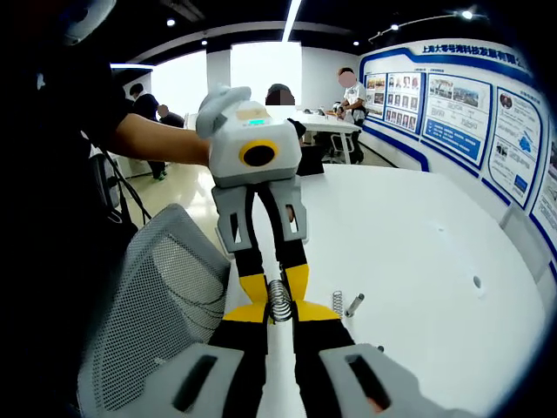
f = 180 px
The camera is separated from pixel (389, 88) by 246.2 cm.
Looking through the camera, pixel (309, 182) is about 63.6 cm away.
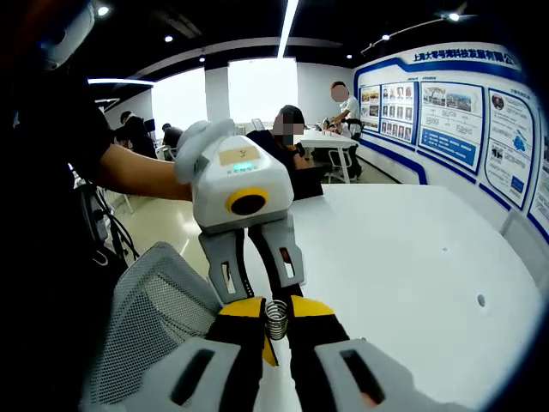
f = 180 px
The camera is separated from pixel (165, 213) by 217.3 cm.
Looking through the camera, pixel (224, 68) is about 339.9 cm away.
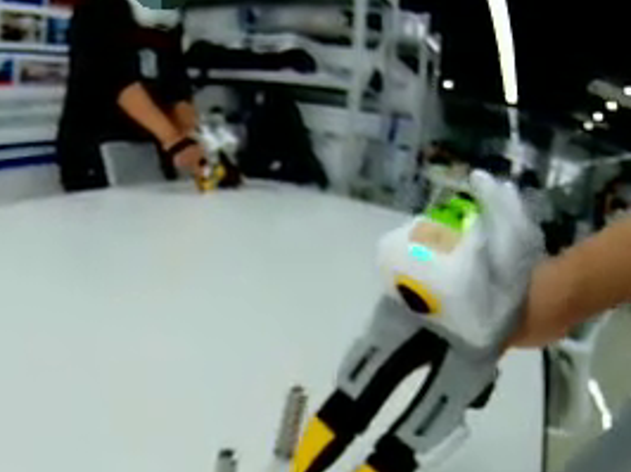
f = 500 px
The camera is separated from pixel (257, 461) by 34.1 cm.
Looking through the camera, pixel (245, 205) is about 139.8 cm away.
